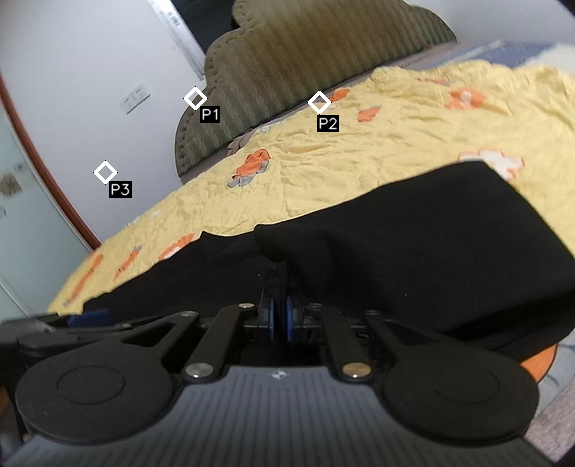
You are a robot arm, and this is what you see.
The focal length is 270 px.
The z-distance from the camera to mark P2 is 801 millimetres.
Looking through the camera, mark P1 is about 1259 millimetres away.
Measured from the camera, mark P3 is 1331 millimetres away.
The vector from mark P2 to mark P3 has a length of 1294 millimetres.
